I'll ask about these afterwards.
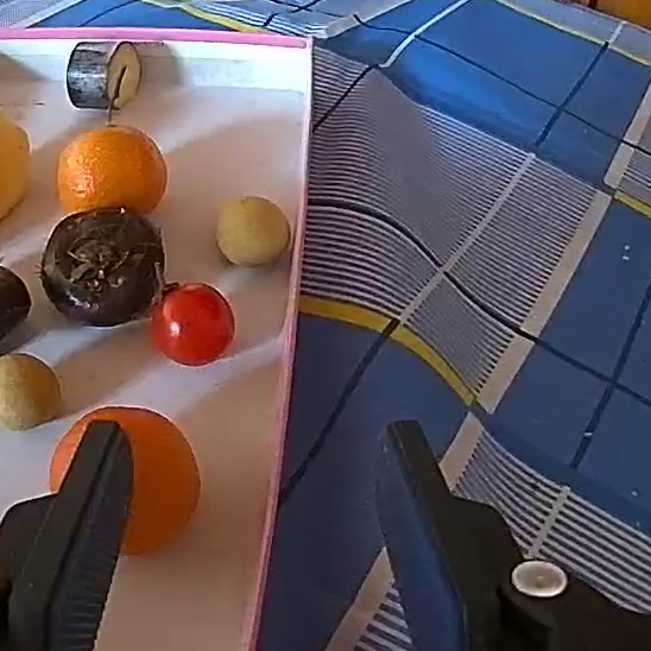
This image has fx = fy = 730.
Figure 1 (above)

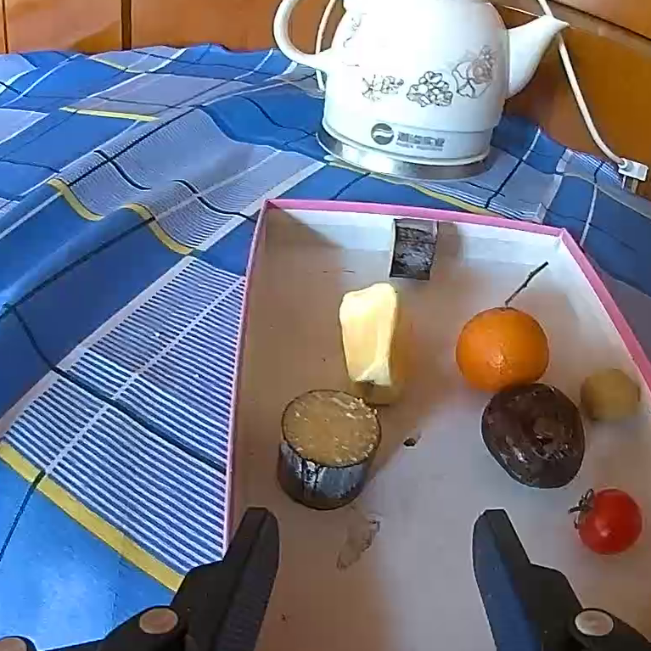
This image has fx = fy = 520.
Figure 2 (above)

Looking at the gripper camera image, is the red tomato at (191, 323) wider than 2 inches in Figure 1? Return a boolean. False
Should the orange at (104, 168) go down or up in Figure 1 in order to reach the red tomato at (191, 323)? Down
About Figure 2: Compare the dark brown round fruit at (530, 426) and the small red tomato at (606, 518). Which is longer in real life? The dark brown round fruit
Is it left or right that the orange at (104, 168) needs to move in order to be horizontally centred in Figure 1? Right
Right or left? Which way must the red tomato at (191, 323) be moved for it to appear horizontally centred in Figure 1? Right
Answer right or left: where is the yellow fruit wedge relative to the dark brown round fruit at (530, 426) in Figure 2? Left
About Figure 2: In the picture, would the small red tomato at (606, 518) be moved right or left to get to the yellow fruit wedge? Left
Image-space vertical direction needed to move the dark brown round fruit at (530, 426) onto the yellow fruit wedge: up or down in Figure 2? Up
